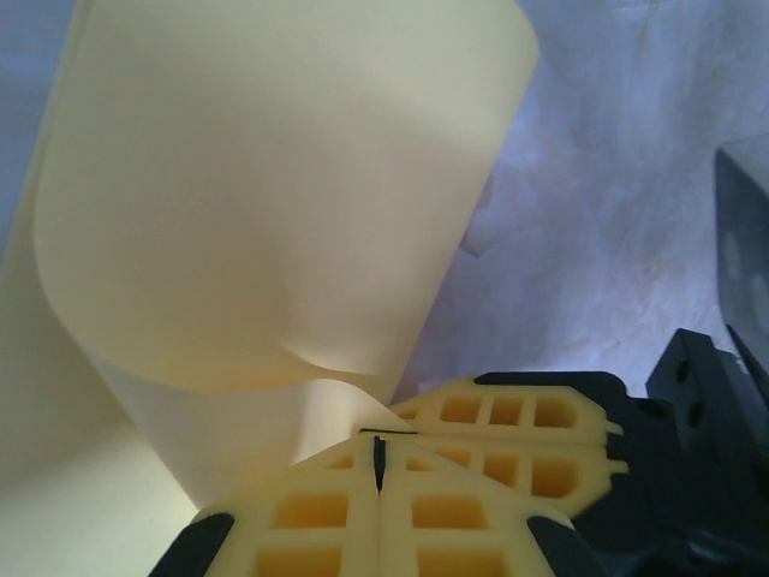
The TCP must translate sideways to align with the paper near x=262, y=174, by 2.4 cm left.
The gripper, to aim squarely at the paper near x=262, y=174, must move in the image up.
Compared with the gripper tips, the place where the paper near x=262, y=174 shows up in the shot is higher.
